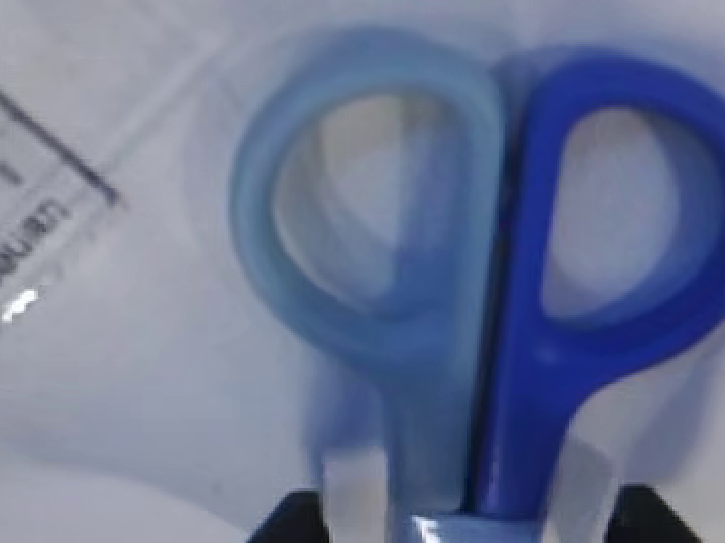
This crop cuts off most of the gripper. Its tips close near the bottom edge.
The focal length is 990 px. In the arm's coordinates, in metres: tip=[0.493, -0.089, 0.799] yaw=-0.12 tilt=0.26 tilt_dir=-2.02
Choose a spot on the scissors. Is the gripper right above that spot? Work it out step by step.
Scissors: at (479, 428)
Going straight down, the gripper lands at: (460, 520)
Gap right in the image ≈ 0.002 m
Gap up in the image ≈ 0.014 m
Image right, in the arm's axes = (cos(yaw), sin(yaw)) = (cos(-0.12), sin(-0.12)) = (0.993, -0.120)
Image up, in the arm's axes = (-sin(yaw), cos(yaw)) = (0.120, 0.993)
Move = gap right × image right + gap up × image up = 0.002 × (0.993, -0.120) + 0.014 × (0.120, 0.993) = (0.004, 0.014) m
New position = tip + move = (0.493, -0.089) + (0.004, 0.014) = (0.497, -0.075) m
Distance to move = √(0.004² + 0.014²) = 0.015 m
Lined up (within 0.02 m)? 0.015 < 0.02, so yes
